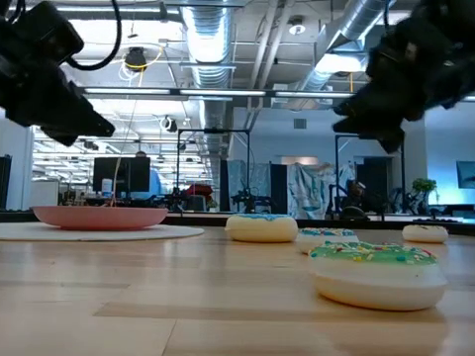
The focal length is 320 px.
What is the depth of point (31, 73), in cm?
28.4
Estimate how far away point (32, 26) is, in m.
0.30
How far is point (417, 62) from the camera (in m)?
0.35
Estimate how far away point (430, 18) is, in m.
0.40
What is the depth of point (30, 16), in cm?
30.4
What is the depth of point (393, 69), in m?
0.36
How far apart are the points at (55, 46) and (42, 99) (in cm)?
6.8
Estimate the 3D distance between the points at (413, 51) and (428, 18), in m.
0.11
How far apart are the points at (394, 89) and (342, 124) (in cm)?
6.9
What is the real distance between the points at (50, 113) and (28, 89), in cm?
2.6
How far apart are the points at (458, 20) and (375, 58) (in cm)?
9.2
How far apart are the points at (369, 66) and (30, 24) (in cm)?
41.0
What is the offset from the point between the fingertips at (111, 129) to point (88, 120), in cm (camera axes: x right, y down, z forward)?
-1.9, -0.7, -0.9
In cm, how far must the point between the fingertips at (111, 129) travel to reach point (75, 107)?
3.7
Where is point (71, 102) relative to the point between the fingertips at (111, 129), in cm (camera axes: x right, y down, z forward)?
-3.4, -2.3, -1.1
